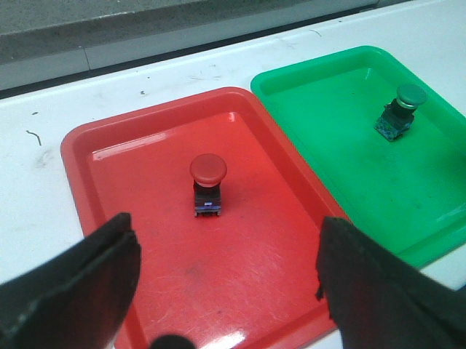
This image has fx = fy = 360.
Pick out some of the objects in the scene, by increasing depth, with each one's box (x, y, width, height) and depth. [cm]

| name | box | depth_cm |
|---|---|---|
| red push button | [190, 153, 37, 35] | 36.1 |
| red tray | [62, 88, 282, 261] | 36.9 |
| green tray | [251, 47, 215, 221] | 45.4 |
| green push button | [397, 84, 30, 25] | 49.3 |

